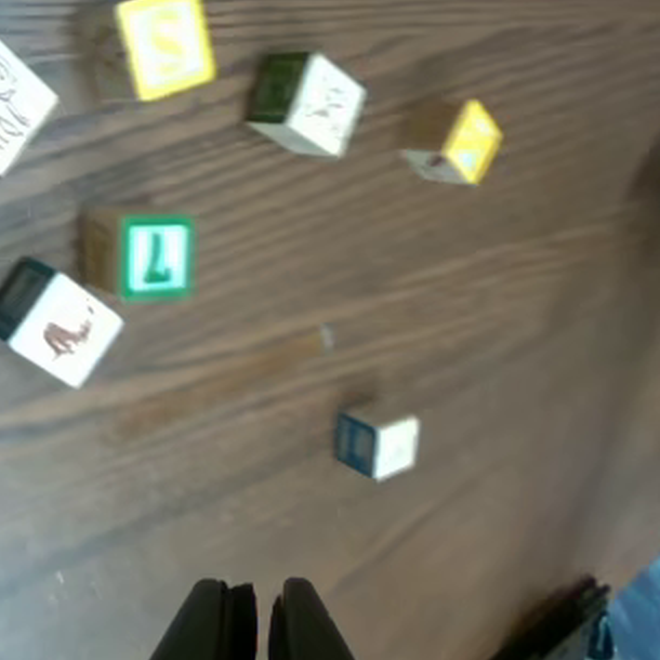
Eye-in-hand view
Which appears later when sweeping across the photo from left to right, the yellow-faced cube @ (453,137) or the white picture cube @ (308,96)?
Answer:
The yellow-faced cube
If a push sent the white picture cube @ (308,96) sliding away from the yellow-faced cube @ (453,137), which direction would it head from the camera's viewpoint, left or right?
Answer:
Left
